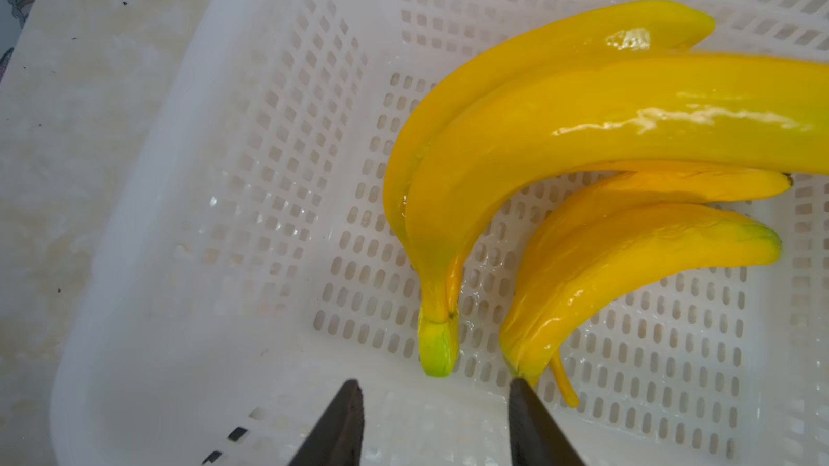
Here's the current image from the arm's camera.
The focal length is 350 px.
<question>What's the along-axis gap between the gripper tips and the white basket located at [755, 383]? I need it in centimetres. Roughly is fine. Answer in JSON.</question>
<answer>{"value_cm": 8}</answer>
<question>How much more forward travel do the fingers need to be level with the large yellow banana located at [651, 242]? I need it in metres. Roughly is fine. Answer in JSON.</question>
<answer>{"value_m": 0.07}</answer>
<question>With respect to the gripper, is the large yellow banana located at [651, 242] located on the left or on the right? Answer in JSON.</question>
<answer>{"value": "right"}</answer>
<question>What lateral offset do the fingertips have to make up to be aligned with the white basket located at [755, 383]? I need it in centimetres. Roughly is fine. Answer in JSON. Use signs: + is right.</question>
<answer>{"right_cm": 19}</answer>
